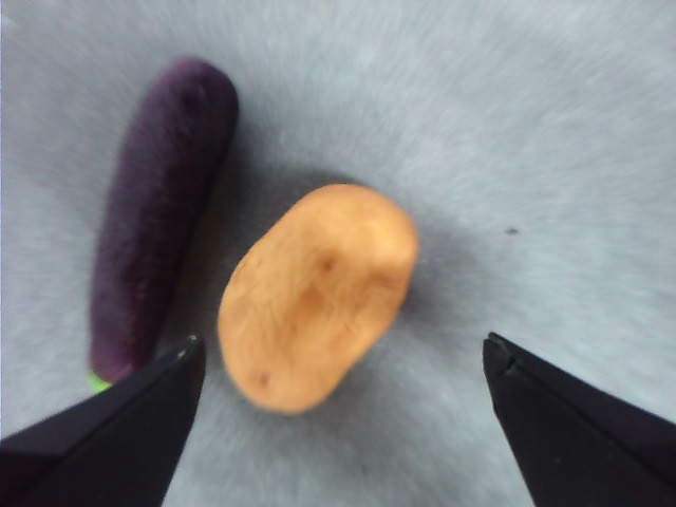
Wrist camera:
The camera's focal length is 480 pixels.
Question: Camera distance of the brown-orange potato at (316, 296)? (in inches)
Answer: From the lens, the brown-orange potato at (316, 296) is about 6.5 in away.

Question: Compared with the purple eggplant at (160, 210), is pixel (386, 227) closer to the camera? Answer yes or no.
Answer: Yes.

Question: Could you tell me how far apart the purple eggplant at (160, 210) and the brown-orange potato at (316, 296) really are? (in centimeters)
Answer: Measured in 3D, the distance from the purple eggplant at (160, 210) to the brown-orange potato at (316, 296) is 8.9 cm.

